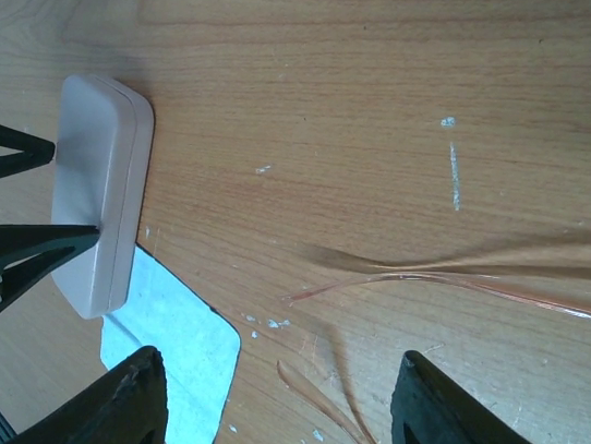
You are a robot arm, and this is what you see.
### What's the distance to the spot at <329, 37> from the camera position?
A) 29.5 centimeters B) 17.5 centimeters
B)

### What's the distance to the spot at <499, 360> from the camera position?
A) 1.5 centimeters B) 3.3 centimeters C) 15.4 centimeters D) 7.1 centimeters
C)

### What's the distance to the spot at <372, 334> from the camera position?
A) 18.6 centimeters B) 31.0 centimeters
A)

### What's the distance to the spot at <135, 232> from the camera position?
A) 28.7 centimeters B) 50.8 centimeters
A)

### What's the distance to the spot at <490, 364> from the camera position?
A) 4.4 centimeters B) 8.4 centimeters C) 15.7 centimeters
C)

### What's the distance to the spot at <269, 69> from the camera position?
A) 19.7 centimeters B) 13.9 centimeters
A)

